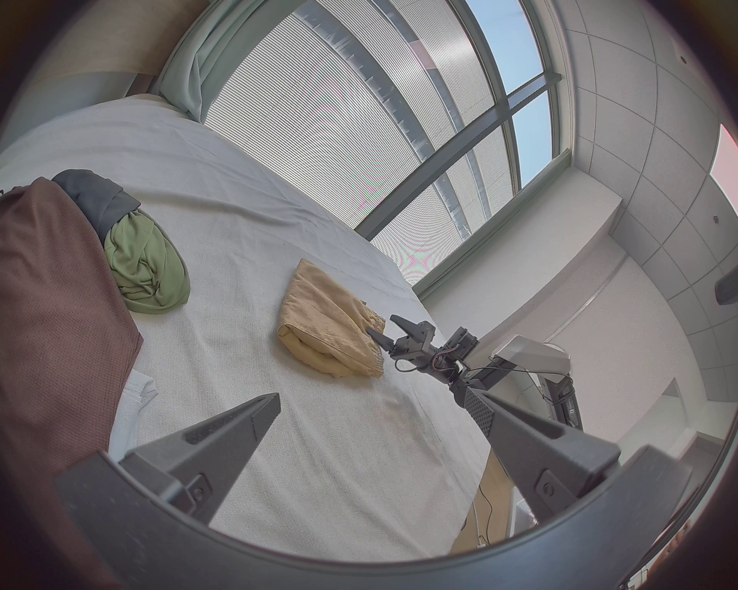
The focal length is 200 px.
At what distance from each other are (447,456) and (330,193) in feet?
4.680

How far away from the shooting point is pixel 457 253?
6.510 feet

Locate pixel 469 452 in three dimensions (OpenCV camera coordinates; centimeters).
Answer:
(29.9, 47.0, 45.8)

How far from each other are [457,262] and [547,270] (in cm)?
96.7

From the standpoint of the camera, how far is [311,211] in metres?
0.853

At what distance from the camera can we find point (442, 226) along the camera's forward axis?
1741mm

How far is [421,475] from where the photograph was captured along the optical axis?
0.935 feet

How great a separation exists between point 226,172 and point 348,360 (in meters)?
0.648

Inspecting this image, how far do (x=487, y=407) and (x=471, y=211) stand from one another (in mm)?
2121

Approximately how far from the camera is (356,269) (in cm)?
78.5

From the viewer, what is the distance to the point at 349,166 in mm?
1125

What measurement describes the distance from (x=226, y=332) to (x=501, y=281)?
2.239 metres

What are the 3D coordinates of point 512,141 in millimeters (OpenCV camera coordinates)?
(1327, -1427, 1298)

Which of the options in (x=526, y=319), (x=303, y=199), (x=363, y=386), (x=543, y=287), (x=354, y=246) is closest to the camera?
(x=363, y=386)

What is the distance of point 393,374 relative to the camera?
1.513 feet

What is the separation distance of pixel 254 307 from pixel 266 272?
0.102 m

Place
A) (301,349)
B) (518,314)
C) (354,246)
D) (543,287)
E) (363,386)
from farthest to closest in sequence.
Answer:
1. (518,314)
2. (543,287)
3. (354,246)
4. (363,386)
5. (301,349)

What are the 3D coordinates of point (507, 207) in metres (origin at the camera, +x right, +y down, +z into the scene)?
(1.489, -0.945, 1.759)

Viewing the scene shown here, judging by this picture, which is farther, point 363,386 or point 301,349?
point 363,386

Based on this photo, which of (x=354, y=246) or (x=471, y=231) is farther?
(x=471, y=231)

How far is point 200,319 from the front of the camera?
20.1cm

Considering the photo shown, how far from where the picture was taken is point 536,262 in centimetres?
164.7

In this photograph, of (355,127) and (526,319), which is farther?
(526,319)
